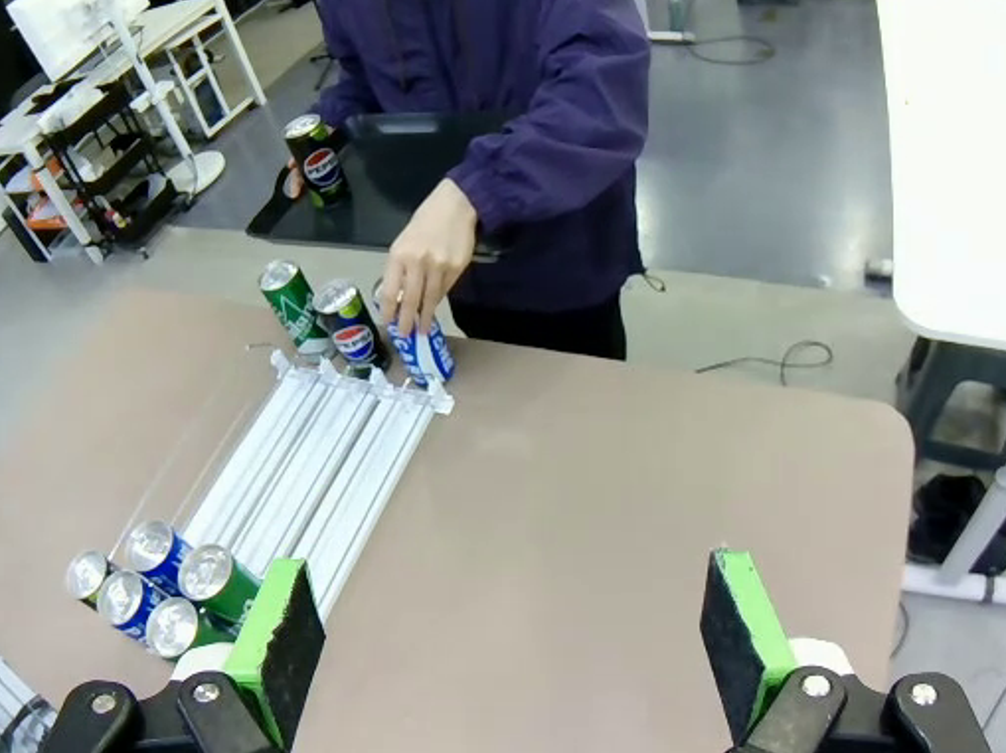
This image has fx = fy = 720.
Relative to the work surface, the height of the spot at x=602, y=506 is 0.0 centimetres.
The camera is 58.2 centimetres above the work surface.
